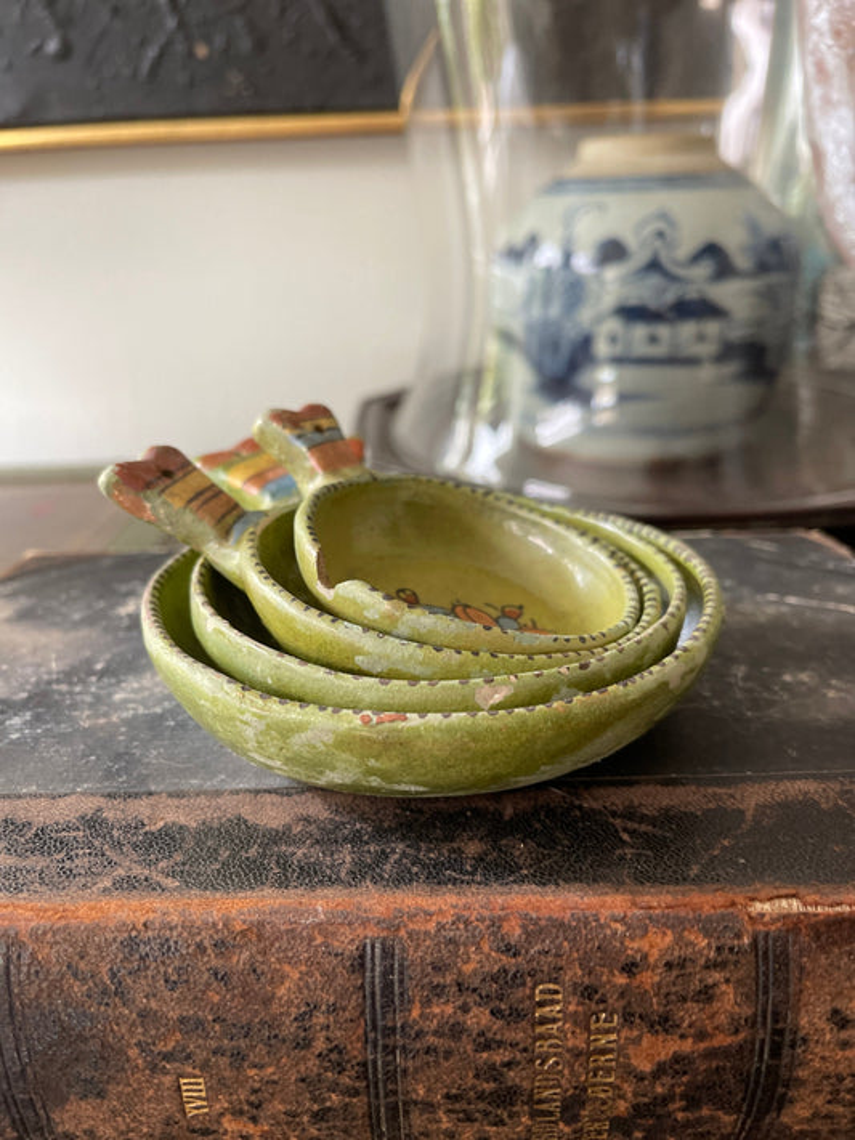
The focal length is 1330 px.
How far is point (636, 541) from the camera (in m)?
0.288
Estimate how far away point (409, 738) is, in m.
0.225
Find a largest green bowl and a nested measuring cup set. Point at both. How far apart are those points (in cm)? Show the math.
Largest green bowl: pixel (422, 735), depth ≈ 22.4 cm
Nested measuring cup set: pixel (408, 616), depth ≈ 24.0 cm
Offset across the image ≈ 2.0 cm
Depth offset = 24.0 - 22.4 = 1.6 cm
Distance = √(offset across the image² + depth offset²) = √(2.0² + 1.6²) = 2.6 cm
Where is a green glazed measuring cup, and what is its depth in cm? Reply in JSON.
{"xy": [283, 582], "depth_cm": 26.3}
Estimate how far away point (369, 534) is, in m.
0.286
